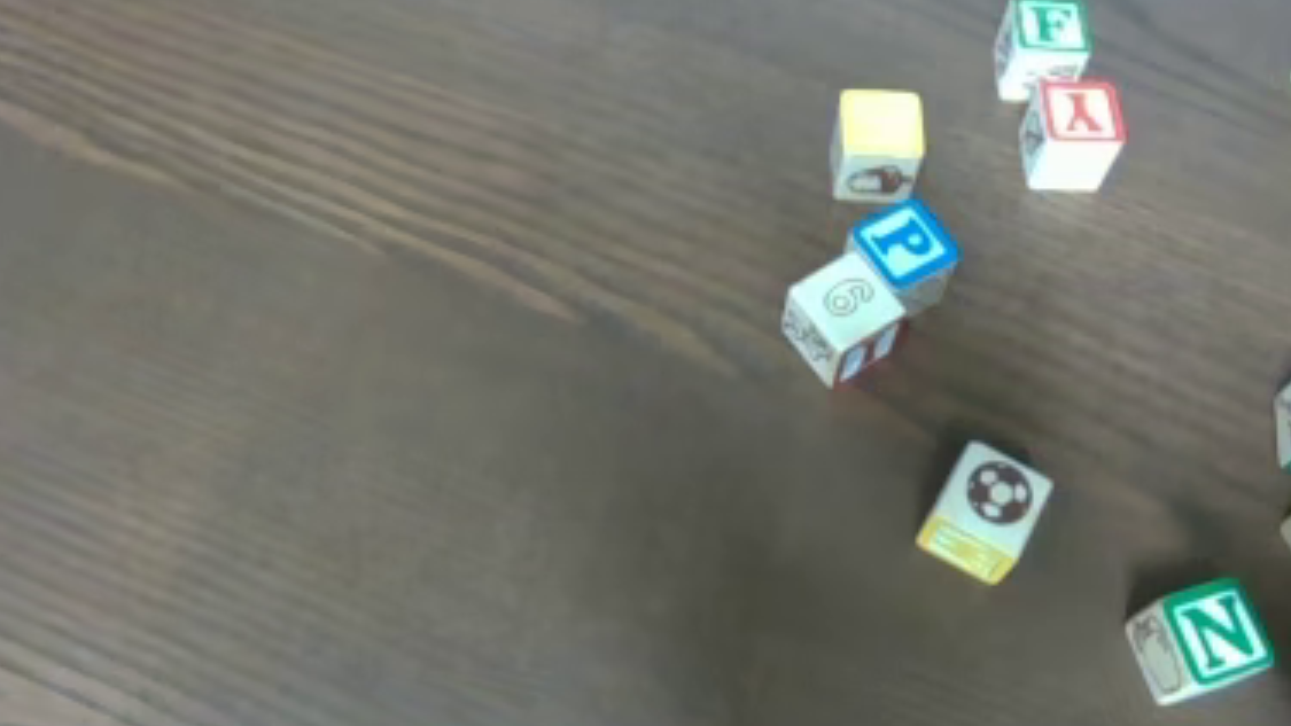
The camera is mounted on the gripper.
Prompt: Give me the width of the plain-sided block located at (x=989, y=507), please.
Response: The plain-sided block located at (x=989, y=507): about 2.9 cm.

